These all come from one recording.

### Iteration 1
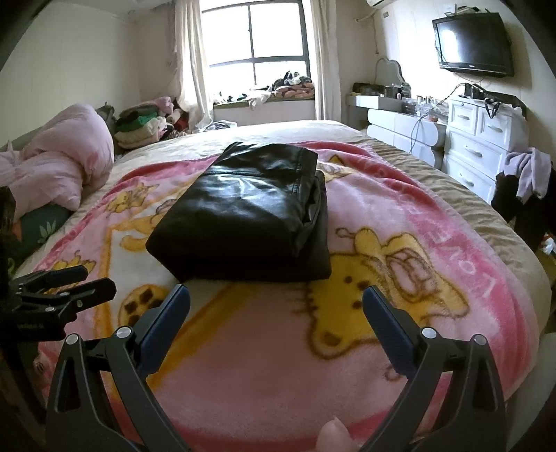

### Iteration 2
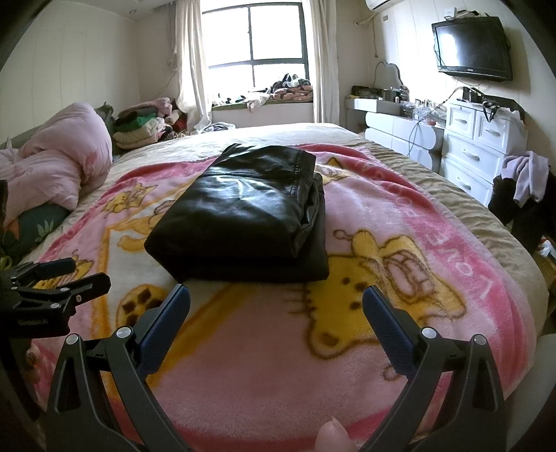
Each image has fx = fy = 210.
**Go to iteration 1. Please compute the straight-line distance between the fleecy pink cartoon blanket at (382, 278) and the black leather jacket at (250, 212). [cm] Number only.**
17.3

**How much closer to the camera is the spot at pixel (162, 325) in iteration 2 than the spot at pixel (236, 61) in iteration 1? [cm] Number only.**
247.5

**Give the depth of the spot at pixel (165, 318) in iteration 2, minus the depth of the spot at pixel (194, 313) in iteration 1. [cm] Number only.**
-13.8

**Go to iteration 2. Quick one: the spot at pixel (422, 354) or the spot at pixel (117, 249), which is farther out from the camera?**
spot at pixel (117, 249)

